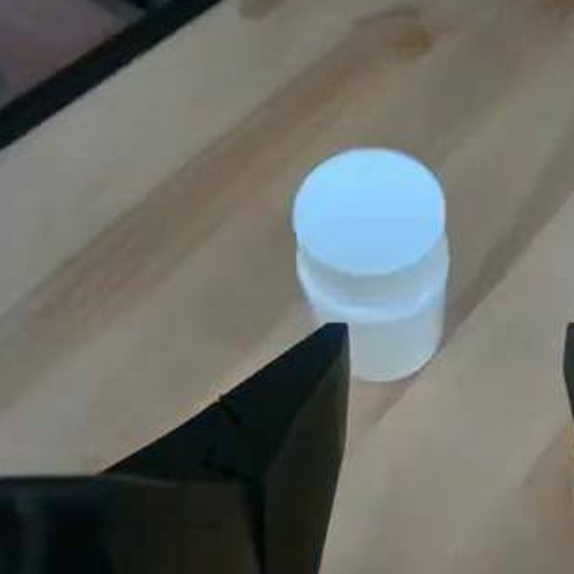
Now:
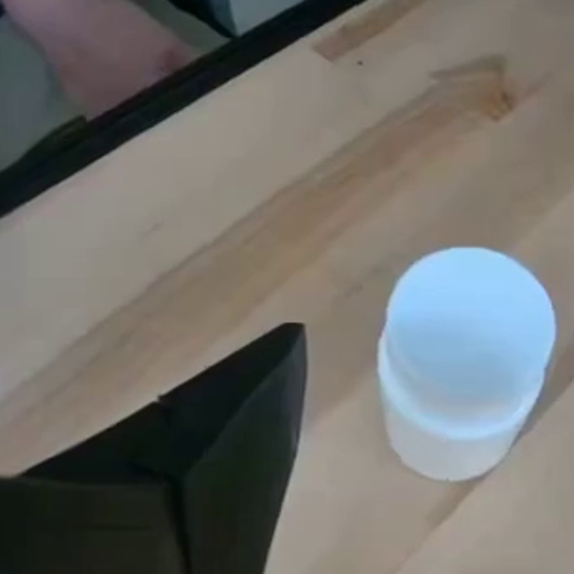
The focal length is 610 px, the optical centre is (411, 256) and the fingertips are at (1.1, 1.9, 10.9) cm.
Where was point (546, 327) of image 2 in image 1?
[440, 212]
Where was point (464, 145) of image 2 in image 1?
[386, 83]
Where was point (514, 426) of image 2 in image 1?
[429, 307]
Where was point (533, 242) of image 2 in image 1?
[454, 168]
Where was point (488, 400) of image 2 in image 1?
[398, 279]
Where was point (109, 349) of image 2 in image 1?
[59, 298]
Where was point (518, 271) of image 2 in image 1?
[412, 167]
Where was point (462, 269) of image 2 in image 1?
[361, 170]
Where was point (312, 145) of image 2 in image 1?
[241, 96]
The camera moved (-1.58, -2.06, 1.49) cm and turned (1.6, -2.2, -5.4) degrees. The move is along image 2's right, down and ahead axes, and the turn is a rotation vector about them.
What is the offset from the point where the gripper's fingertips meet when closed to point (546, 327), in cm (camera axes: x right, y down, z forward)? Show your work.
Same point in image 1: (440, 212)
Lens distortion: small
With the camera's turn undone = (440, 212) rotated by (-1.6, 2.2, 5.4) degrees = (467, 233)
Parallax in y = 233 − 327 = -94 px
Pixels from centre = 233 − 256 = -23 px
Depth = (focal length × move down − pixels from centre × move ahead) ÷ parallax = (610 × (-2.06) − (-23) × 1.49) ÷ (-94) = (-1256.6 − (-34.27)) ÷ (-94) = -1222.33 ÷ (-94) = 13.0 cm
Right of the camera = (x − centre x) × depth ÷ focal length = (546 − 411) × 13.0 ÷ 610 = 2.9 cm
Down from the camera = (y − centre y) × depth ÷ focal length = (327 − 256) × 13.0 ÷ 610 = 1.5 cm
From the fingertips = (right, down, depth) − fingertips = (2.9, 1.5, 13.0) − (1.1, 1.9, 10.9) = (1.8, -0.4, 2.1) cm
Is that point where the fingertips would close? no
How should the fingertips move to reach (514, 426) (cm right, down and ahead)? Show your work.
Same point in image 1: (429, 307)
Lens distortion: small
With the camera's turn undone = (429, 307) rotated by (-1.6, 2.2, 5.4) degrees = (447, 327)
Parallax in y = 327 − 426 = -99 px
Pixels from centre = 327 − 256 = 71 px
Depth = (focal length × move down − pixels from centre × move ahead) ÷ parallax = (610 × (-2.06) − 71 × 1.49) ÷ (-99) = (-1256.6 − 105.79) ÷ (-99) = -1362.39 ÷ (-99) = 13.8 cm
Right of the camera = (x − centre x) × depth ÷ focal length = (514 − 411) × 13.8 ÷ 610 = 2.3 cm
Down from the camera = (y − centre y) × depth ÷ focal length = (426 − 256) × 13.8 ÷ 610 = 3.8 cm
From the fingertips = (right, down, depth) − fingertips = (2.3, 3.8, 13.8) − (1.1, 1.9, 10.9) = (1.2, 1.9, 2.9) cm
Is that point where the fingertips would close? no
